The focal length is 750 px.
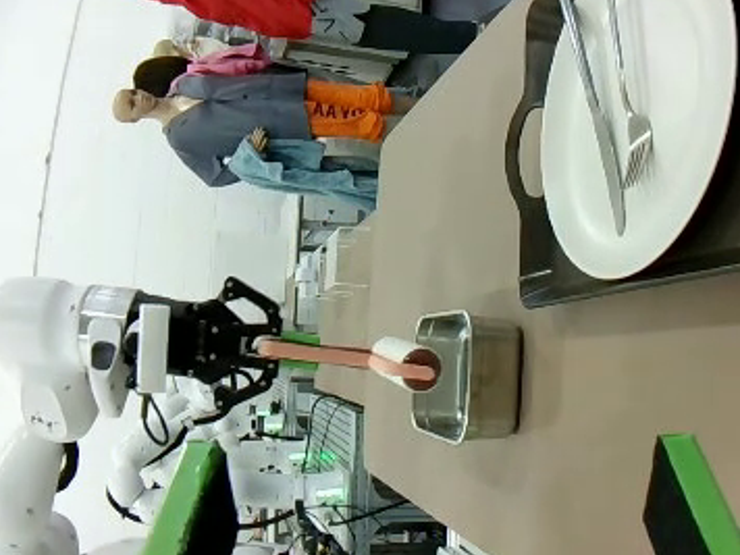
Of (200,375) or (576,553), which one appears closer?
(576,553)

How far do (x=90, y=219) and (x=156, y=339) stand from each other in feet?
13.975

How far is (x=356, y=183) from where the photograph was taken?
148.34 inches

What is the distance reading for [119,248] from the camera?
4.630 meters

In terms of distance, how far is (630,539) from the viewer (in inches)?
18.91

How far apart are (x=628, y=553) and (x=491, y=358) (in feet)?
0.761

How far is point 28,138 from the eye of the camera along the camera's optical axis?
4493mm

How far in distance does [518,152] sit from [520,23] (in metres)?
0.159

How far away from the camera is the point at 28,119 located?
14.730ft

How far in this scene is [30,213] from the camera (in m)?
4.491

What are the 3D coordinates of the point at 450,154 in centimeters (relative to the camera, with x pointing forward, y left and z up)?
(96.6, -10.2, 15.9)

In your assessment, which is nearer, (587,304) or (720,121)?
(720,121)

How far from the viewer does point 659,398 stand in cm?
47.0

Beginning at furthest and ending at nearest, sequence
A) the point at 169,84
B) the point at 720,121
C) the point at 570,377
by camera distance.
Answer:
the point at 169,84, the point at 570,377, the point at 720,121

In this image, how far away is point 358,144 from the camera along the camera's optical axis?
398.6cm

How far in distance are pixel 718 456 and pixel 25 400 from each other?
2.139 ft

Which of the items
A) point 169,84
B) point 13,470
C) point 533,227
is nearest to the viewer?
point 533,227

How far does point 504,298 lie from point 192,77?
3199 millimetres

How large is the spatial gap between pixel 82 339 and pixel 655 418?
20.64 inches

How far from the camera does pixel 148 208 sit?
15.374 feet

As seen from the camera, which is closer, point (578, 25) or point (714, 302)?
point (714, 302)

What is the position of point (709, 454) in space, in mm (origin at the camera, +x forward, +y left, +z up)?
(406, -198, -106)

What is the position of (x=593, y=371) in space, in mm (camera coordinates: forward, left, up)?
(560, -171, -73)
